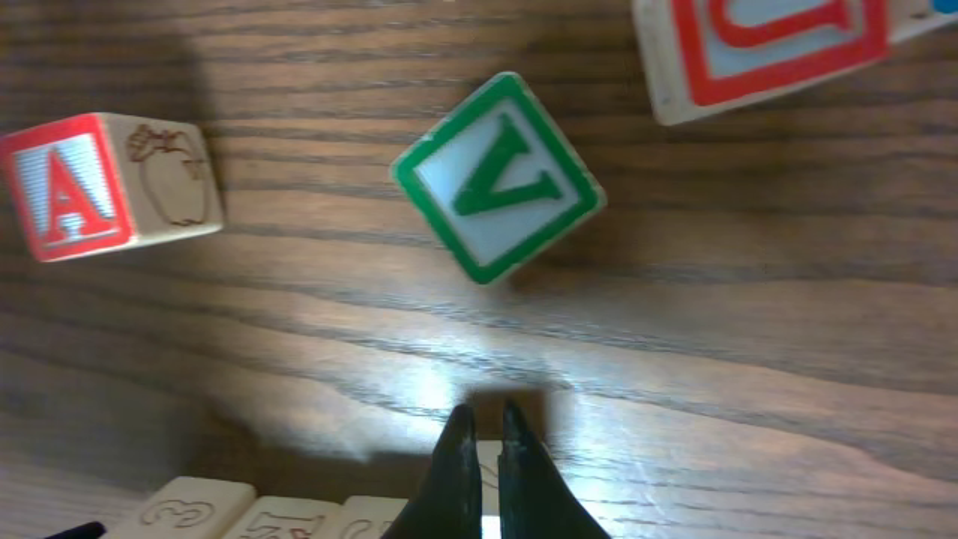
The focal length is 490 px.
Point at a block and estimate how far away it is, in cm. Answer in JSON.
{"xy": [497, 181], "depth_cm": 8.9}
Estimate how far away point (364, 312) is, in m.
0.132
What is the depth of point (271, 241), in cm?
13.4
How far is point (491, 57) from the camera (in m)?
0.114
